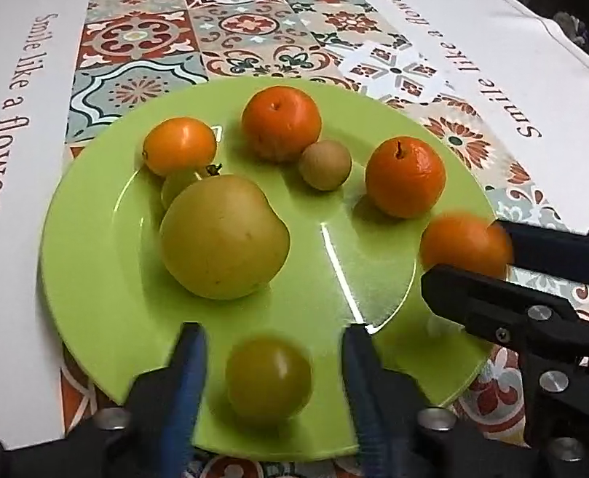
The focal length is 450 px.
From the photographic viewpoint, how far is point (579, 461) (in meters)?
0.061

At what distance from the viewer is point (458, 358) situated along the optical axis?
0.165 metres

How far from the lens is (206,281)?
16.1 cm

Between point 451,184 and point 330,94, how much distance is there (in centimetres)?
9.2

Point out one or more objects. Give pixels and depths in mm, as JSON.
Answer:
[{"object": "green plate", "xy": [105, 238], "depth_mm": 188}, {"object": "green fruit", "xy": [269, 380], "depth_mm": 119}]

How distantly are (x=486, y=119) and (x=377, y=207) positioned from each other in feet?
0.490

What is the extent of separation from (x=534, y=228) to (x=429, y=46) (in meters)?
0.284

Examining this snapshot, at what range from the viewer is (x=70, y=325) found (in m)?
0.153

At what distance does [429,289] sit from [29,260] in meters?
0.180

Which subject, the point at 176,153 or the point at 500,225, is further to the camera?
the point at 176,153

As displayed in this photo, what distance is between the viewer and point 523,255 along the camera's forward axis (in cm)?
15.2

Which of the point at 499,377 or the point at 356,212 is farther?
the point at 356,212

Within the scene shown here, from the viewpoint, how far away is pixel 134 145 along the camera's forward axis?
22.2 centimetres

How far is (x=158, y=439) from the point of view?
0.072 meters

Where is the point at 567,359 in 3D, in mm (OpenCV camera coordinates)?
(68, 30, 94)

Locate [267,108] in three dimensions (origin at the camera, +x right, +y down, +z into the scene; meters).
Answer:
(-0.013, -0.066, 0.220)

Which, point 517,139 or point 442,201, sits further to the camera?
point 517,139

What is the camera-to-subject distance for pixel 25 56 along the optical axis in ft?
1.006
